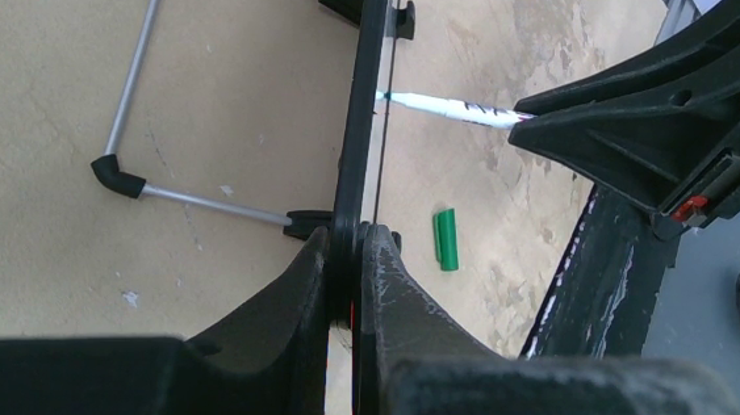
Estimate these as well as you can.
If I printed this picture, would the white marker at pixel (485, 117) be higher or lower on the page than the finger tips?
higher
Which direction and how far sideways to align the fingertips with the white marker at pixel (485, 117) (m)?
0.059 meters right
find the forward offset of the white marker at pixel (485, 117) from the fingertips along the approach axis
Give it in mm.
approx. 121 millimeters
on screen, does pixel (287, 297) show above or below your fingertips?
below
